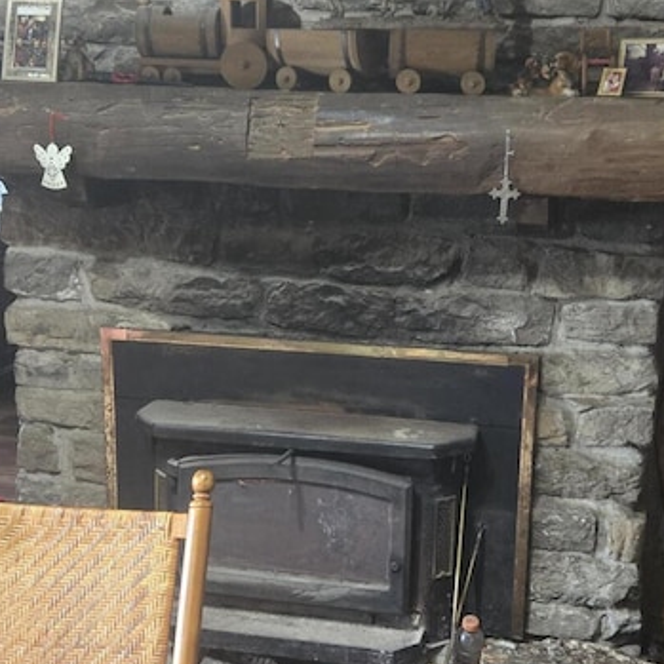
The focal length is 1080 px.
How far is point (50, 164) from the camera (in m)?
2.42
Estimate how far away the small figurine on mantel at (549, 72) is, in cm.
234.5
